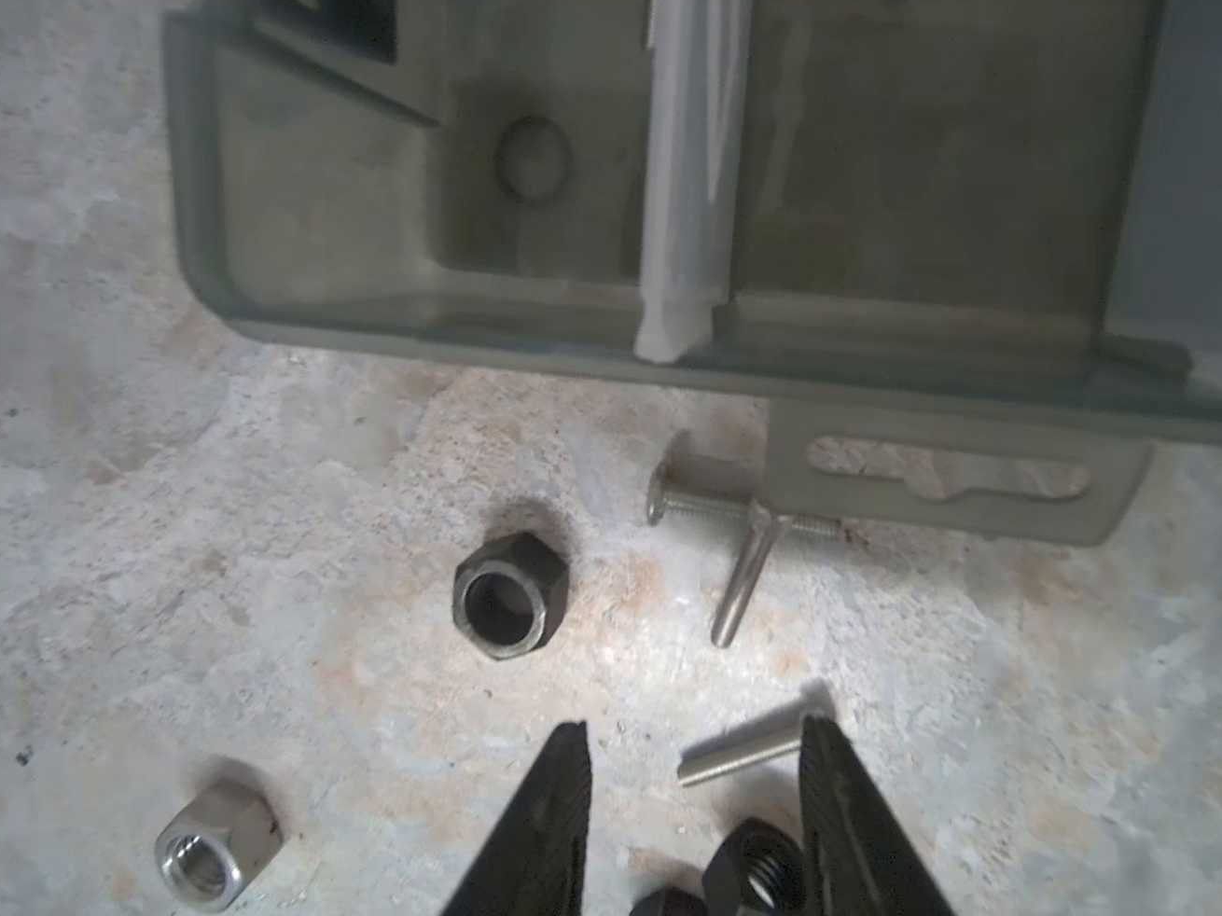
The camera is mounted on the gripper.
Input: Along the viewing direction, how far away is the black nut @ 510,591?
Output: 0.130m.
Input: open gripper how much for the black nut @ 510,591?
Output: 0.022m.
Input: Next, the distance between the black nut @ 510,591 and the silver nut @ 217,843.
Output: 0.104m.
